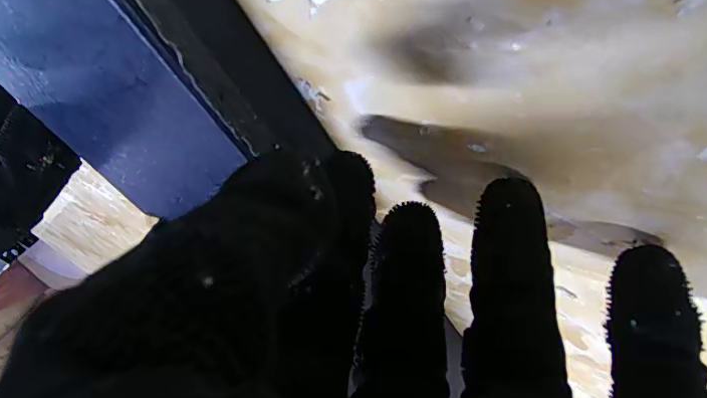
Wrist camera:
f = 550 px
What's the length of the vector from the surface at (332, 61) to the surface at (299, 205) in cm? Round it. 6
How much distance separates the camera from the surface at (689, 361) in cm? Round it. 11
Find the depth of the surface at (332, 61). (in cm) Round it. 14
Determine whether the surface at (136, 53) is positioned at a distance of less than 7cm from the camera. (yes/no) no
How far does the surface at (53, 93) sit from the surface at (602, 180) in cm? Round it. 17
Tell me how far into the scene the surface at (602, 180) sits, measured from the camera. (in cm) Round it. 12
